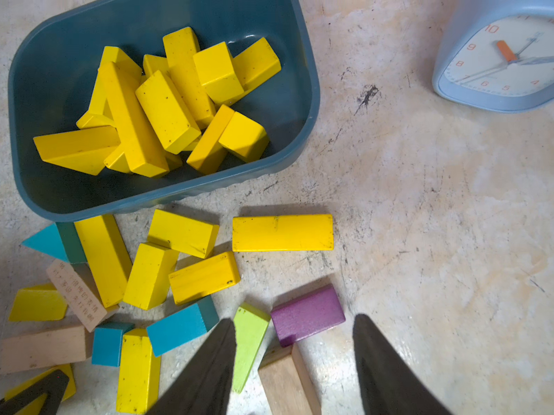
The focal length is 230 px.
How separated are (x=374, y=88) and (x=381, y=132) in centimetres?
4.3

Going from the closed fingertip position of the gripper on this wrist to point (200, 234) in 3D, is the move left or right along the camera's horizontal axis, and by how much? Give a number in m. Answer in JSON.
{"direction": "left", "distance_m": 0.076}

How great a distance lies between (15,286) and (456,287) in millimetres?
434

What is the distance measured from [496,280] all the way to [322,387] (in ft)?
0.568

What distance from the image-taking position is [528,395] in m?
0.177

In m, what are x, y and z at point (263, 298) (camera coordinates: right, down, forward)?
(-0.012, 0.079, 0.219)

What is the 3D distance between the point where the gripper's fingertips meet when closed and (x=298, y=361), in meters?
0.117

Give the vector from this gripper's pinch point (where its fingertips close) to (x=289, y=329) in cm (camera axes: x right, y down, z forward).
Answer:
(0.4, 4.7, 10.3)

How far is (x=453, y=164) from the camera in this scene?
0.203m

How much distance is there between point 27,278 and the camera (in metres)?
0.262

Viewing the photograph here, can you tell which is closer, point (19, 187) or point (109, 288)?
point (19, 187)

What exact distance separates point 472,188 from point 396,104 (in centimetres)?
9.9

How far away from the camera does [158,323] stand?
208 mm

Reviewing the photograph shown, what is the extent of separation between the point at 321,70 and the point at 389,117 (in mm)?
81

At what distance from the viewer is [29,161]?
0.200 metres

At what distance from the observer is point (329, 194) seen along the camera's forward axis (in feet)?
0.716

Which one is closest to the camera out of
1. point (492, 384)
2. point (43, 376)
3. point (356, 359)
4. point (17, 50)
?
point (356, 359)

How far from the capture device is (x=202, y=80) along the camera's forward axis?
0.198 metres

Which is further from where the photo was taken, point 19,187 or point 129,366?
point 129,366

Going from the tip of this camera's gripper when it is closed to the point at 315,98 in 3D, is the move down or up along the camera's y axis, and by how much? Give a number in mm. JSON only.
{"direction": "up", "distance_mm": 121}

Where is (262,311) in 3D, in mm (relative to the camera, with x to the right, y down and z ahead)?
(-12, 89, 215)

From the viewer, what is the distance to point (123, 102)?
0.629 feet

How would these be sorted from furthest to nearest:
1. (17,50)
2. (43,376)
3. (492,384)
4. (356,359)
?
(43,376), (17,50), (492,384), (356,359)

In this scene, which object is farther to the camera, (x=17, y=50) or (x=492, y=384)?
(x=17, y=50)

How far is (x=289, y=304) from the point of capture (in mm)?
202

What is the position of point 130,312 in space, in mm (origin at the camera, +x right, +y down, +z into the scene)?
(-143, 96, 239)

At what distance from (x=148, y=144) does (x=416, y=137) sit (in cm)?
23.6
